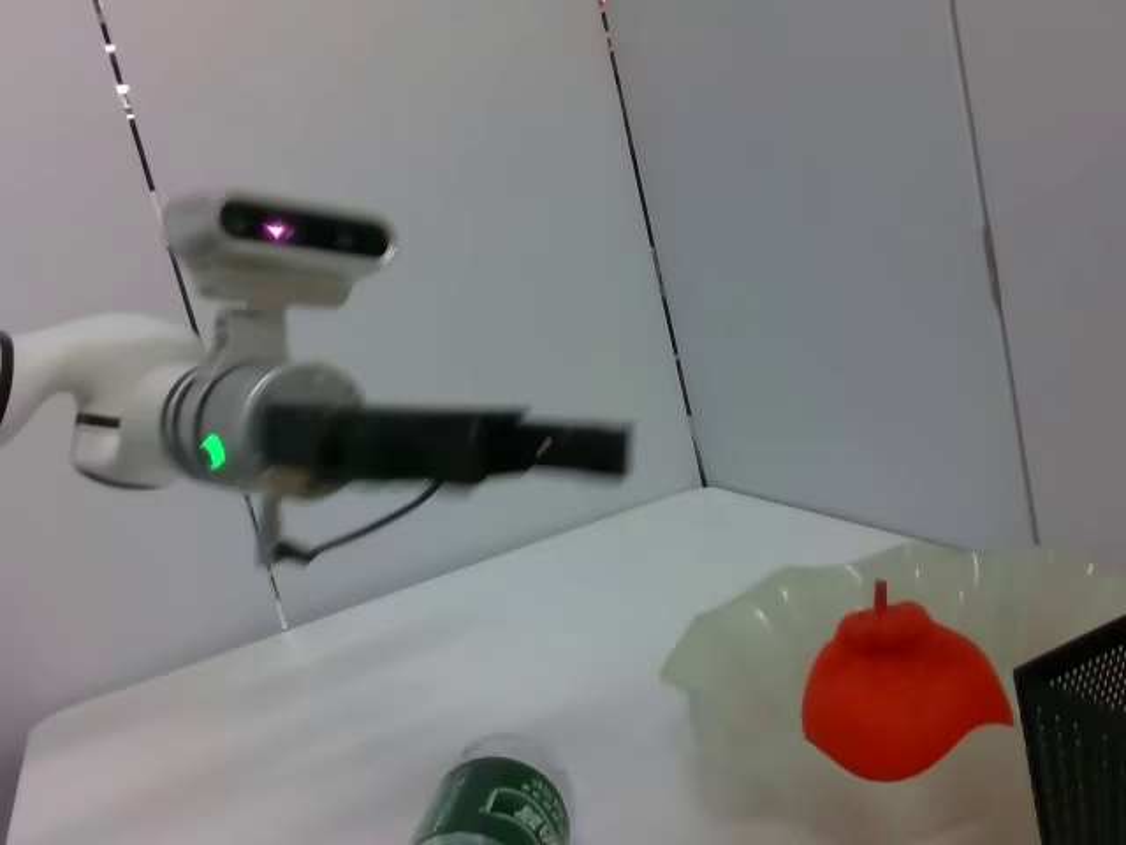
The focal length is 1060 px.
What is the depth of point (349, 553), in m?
0.923
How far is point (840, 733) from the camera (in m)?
0.455
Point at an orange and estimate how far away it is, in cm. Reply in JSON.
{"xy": [899, 696], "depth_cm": 44.6}
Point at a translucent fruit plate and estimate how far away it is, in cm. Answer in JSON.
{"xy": [775, 641], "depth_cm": 55.8}
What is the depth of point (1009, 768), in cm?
40.8
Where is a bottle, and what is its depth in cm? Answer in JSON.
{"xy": [500, 808], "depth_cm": 41.4}
